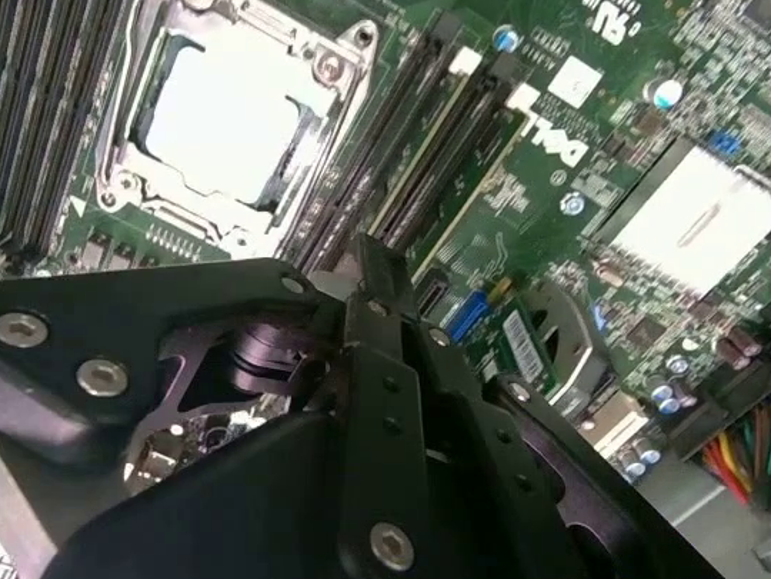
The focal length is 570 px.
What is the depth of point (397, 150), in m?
0.195
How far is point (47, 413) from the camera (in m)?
0.067
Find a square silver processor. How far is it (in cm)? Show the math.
Position in the image: (233, 123)
Endpoints: (189, 234), (265, 3)
Apparent span = √((265 − 189)² + (234 − 3)²) = 243 px
True span ≈ 8.3 cm
Depth = focal length × true span / apparent span = 570 × 8.3 / 243 = 19.5 cm
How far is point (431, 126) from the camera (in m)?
0.189
